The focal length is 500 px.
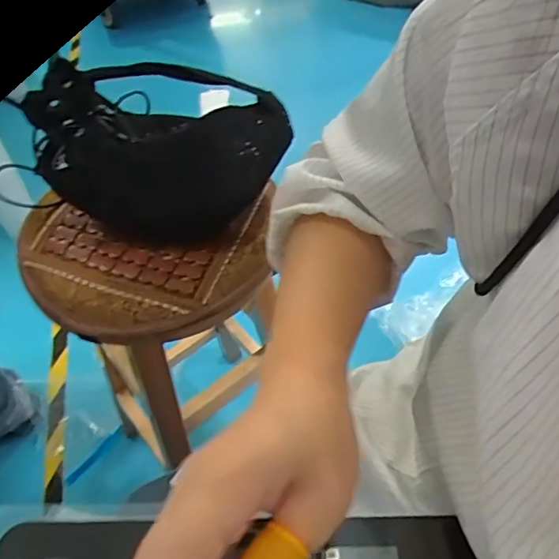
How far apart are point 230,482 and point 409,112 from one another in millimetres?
207

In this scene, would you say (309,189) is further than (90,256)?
No

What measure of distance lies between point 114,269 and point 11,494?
92.1 cm

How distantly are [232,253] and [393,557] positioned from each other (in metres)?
0.313

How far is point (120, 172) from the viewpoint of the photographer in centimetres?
48.1

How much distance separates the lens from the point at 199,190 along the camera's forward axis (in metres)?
0.500

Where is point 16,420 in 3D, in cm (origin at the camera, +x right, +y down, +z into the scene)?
(-56.0, 30.0, 105.9)

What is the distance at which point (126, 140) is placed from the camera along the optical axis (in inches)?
18.60

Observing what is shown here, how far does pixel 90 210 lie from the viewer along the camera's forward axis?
20.22 inches

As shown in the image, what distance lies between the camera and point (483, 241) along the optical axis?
0.240 metres

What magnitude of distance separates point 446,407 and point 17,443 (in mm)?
1081

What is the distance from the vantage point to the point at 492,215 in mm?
222

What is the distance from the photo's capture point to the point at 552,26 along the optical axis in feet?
0.537

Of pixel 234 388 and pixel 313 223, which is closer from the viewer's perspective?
pixel 313 223

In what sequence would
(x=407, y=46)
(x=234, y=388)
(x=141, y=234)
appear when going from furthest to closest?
(x=234, y=388), (x=141, y=234), (x=407, y=46)

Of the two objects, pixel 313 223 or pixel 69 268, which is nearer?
pixel 313 223

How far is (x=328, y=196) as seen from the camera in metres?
0.324

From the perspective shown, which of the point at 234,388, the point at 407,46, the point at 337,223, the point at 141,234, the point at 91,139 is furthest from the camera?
the point at 234,388

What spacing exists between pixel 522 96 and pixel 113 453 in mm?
1073

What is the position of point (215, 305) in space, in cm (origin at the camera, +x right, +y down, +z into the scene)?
(-6.1, 2.5, 47.9)

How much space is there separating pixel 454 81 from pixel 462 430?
0.639 ft

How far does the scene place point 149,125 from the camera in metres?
0.490

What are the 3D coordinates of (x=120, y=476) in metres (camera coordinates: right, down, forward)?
(-0.332, 0.412, 1.038)
